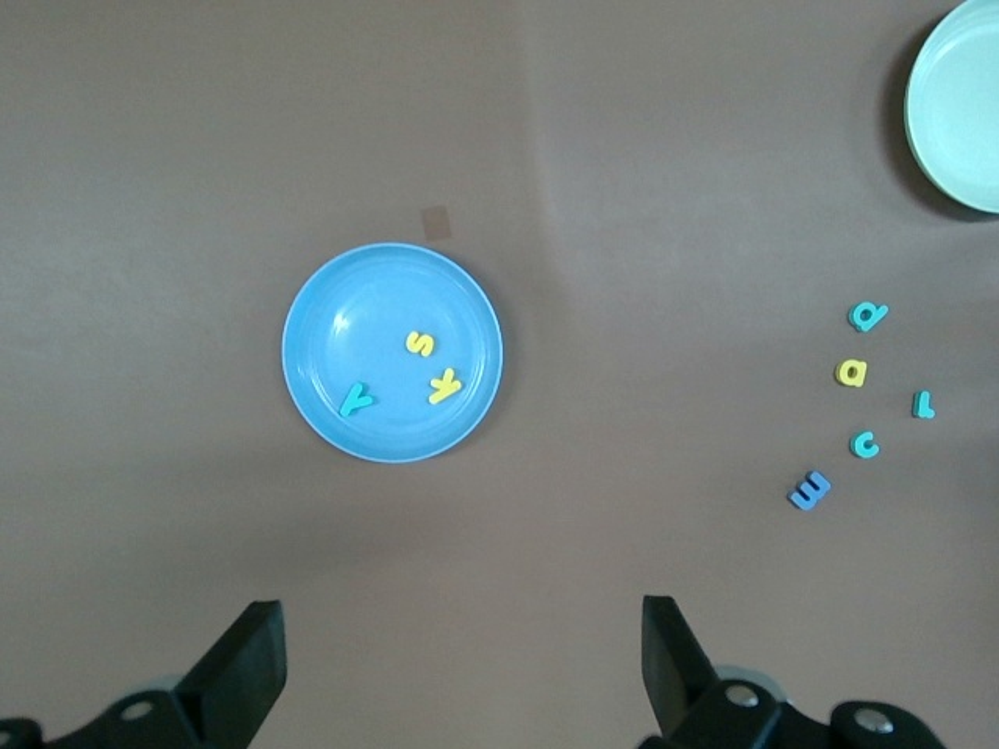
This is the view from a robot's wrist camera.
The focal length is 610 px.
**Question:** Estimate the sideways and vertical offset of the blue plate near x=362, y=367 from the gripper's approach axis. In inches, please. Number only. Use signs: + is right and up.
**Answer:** (-4.8, 1.6)

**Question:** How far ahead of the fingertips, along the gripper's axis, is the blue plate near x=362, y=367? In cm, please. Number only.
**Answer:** 40.3

